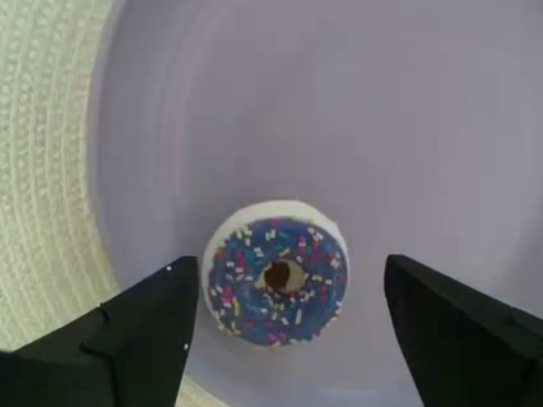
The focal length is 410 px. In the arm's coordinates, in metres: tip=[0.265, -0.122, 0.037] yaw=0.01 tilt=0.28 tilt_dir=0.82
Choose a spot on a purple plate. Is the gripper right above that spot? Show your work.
Purple plate: pixel (422, 111)
Going straight down, the gripper lands at: (279, 259)
Error right in the image ≈ 0.054 m
Error up in the image ≈ 0.045 m
Image right, in the arm's axes = (cos(yaw), sin(yaw)) = (cos(0.01), sin(0.01)) = (1.000, 0.010)
Image up, in the arm's axes = (-sin(yaw), cos(yaw)) = (-0.010, 1.000)
Move = error right · image right + error up · image up = 0.054 · (1.000, 0.010) + 0.045 · (-0.010, 1.000) = (0.054, 0.046) m
Goal = tip + move = (0.265, -0.122) + (0.054, 0.046) = (0.319, -0.076) m
Length of the move = √(0.054² + 0.046²) = 0.071 m
Lined up (within 0.02 m)? 0.071 ≥ 0.02, so no
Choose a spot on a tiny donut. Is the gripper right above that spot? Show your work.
Tiny donut: pixel (275, 273)
Going straight down, the gripper lands at: (279, 259)
Error right in the image ≈ 0.000 m
Error up in the image ≈ -0.005 m
Image right, in the arm's axes = (cos(yaw), sin(yaw)) = (cos(0.01), sin(0.01)) = (1.000, 0.010)
Image up, in the arm's axes = (-sin(yaw), cos(yaw)) = (-0.010, 1.000)
Move = error right · image right + error up · image up = 0.000 · (1.000, 0.010) + (-0.005) · (-0.010, 1.000) = (0.000, -0.005) m
Goal = tip + move = (0.265, -0.122) + (0.000, -0.005) = (0.265, -0.127) m
Length of the move = √(0.000² + (-0.005)²) = 0.005 m
Lined up (within 0.02 m)? 0.005 < 0.02, so yes
